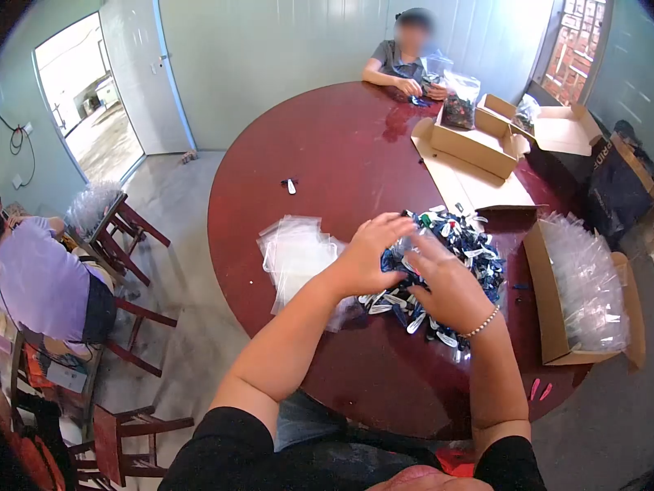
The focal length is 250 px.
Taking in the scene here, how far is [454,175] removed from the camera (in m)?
0.62

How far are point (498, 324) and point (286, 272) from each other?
0.35 meters

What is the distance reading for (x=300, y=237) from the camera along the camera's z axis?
0.50 m

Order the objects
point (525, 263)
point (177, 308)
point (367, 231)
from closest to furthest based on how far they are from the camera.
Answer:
point (367, 231) < point (525, 263) < point (177, 308)

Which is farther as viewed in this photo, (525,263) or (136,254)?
(136,254)

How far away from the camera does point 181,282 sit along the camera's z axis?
1.39 metres

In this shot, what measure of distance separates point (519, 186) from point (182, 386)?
1.73 metres

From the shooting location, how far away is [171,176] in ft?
6.47

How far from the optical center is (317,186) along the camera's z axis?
1.927ft

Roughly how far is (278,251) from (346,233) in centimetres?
14.4

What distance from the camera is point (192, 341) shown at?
3.910ft

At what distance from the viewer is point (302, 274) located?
0.44 m

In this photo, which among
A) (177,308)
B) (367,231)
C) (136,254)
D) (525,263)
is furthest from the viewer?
(136,254)

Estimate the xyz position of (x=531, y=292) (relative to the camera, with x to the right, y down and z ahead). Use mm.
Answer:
(445, 104, 410)

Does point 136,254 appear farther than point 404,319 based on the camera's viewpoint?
Yes

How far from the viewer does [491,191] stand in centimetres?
59.4

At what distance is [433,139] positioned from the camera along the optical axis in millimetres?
677

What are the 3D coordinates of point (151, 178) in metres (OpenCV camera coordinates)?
(-1.721, -0.644, 1.954)

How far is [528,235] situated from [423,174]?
324mm

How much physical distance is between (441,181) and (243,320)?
22.61 inches

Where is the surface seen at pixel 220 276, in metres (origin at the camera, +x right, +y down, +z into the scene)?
(-0.211, 0.060, 0.466)

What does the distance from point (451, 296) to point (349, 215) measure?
0.31m
